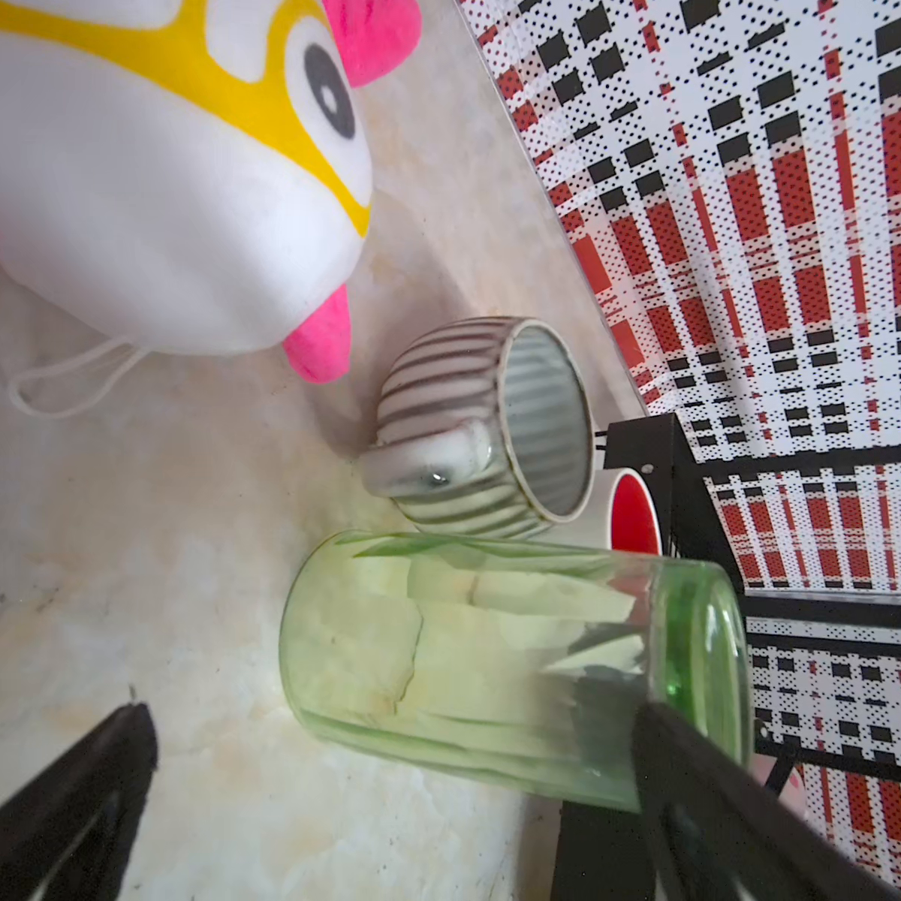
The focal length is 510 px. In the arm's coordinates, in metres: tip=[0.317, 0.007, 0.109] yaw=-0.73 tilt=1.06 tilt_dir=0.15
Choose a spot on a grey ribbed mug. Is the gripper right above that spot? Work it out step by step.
Grey ribbed mug: at (479, 458)
Where the gripper would land: (155, 677)
Gap right in the picture ≈ 0.077 m
Gap up in the picture ≈ 0.067 m
Picture right, in the arm's axes = (cos(yaw), sin(yaw)) = (cos(-0.73), sin(-0.73)) = (0.745, -0.667)
Picture up, in the arm's axes = (-sin(yaw), cos(yaw)) = (0.667, 0.745)
Move = gap right · picture right + gap up · picture up = 0.077 · (0.745, -0.667) + 0.067 · (0.667, 0.745) = (0.102, -0.001) m
Goal = tip + move = (0.317, 0.007) + (0.102, -0.001) = (0.419, 0.006) m
Length of the move = √(0.102² + (-0.001)²) = 0.102 m
Lined up (within 0.02 m)? 0.102 ≥ 0.02, so no
